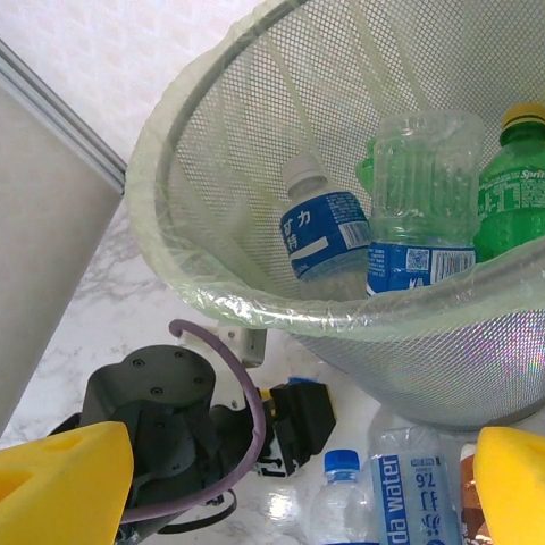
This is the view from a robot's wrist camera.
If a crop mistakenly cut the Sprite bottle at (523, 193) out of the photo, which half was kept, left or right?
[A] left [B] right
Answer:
A
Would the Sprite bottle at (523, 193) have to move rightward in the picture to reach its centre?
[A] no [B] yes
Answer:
A
